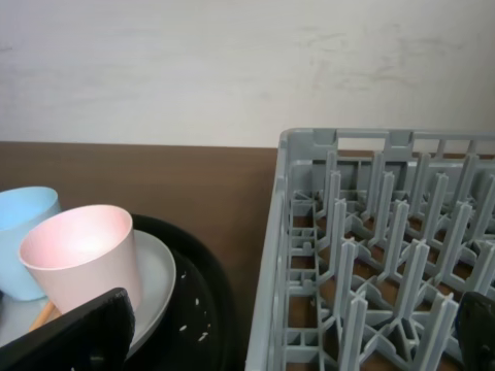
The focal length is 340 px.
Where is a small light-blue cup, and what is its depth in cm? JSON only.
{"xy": [0, 217], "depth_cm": 30.2}
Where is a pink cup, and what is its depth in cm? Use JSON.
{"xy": [76, 254], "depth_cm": 28.2}
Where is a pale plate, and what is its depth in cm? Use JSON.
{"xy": [156, 266], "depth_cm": 33.5}
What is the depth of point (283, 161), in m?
0.337
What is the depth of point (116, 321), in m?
0.087
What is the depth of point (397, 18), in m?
0.523
